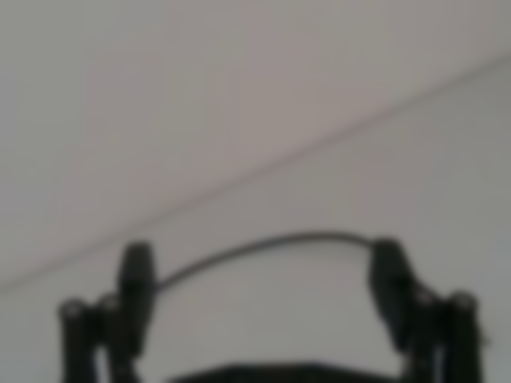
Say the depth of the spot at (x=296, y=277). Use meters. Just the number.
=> 0.389
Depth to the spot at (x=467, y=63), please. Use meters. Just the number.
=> 0.688
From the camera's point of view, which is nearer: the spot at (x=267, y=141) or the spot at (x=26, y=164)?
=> spot at (x=26, y=164)
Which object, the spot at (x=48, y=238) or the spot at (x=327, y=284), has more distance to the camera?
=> spot at (x=48, y=238)
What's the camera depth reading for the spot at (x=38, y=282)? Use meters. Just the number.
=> 0.448
